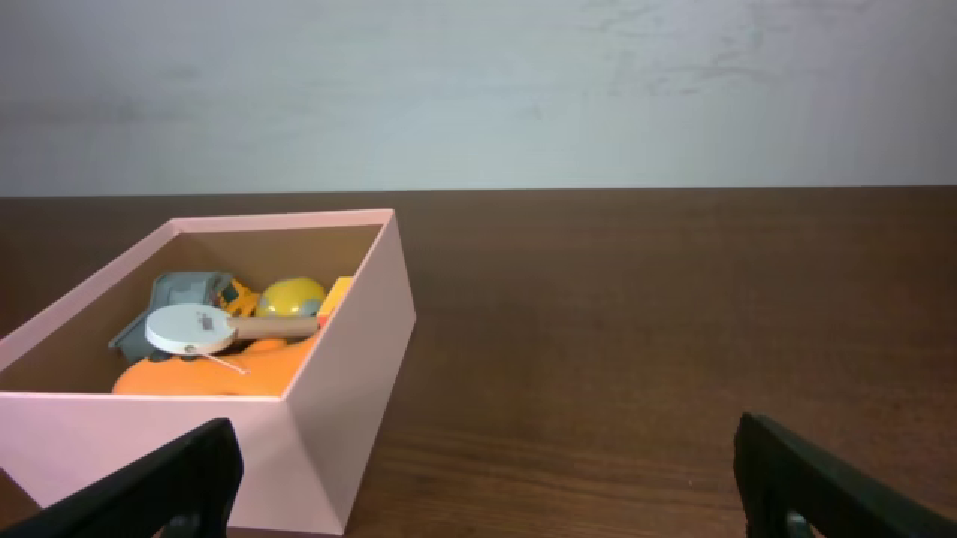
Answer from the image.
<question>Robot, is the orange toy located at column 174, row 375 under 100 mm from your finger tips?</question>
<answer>no</answer>
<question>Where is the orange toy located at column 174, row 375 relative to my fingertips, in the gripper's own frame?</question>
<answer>left by 174 mm, down by 102 mm and forward by 154 mm</answer>
